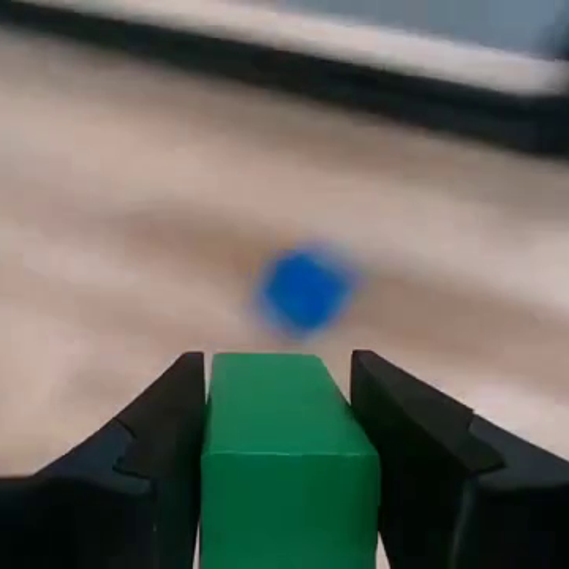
Looking at the gripper camera image, is the blue block at [308, 285] wider than 0.78 in? Yes or no? yes
does moving the green block at [291, 463] to the blue block at [308, 285] mean bringing it closer to the camera or farther from the camera? farther
Vertically in the frame, which direction is the blue block at [308, 285] from the green block at [291, 463]: down or up? up
